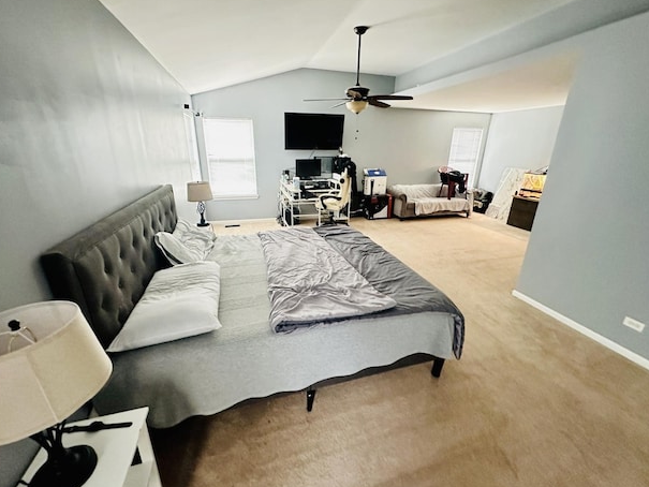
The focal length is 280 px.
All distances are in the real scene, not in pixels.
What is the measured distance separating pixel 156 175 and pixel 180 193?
37.6 inches

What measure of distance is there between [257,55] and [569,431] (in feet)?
14.2

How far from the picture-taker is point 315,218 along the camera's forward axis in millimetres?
5815

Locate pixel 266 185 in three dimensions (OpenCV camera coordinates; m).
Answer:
(-1.15, -1.16, 5.51)

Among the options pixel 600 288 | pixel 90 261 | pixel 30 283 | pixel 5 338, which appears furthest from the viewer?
pixel 600 288

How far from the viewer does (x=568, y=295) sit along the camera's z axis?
2.64m

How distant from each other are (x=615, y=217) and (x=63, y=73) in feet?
12.3

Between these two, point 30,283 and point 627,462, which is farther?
point 627,462

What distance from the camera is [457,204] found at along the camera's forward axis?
20.1ft

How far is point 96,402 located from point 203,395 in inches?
18.3

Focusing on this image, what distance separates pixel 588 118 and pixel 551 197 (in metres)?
0.72

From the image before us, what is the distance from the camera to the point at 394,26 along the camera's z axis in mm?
3094

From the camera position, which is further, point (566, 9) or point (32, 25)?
point (566, 9)

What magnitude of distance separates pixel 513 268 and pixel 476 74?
8.36 ft

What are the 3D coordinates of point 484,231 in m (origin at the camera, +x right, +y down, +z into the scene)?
(3.13, -0.24, 5.40)

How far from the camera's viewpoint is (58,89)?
1222mm

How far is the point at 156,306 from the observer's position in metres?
1.49

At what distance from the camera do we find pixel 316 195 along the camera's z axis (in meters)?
5.08

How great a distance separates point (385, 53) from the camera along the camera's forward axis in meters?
4.12

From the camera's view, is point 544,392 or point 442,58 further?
point 442,58

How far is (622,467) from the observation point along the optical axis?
1467mm

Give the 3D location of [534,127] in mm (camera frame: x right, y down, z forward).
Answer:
(4377, -2422, 5718)

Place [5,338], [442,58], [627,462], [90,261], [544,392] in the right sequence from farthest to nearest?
[442,58] → [544,392] → [627,462] → [90,261] → [5,338]
